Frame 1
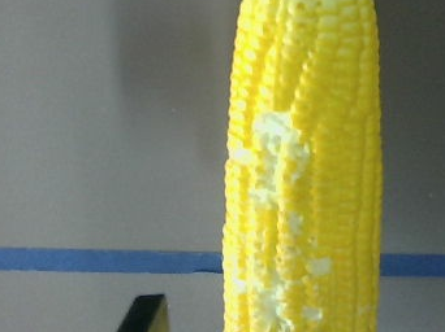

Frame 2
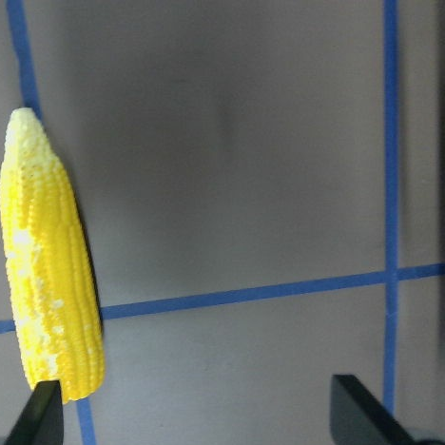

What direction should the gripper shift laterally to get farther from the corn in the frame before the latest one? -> right
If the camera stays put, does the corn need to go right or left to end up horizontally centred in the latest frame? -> right
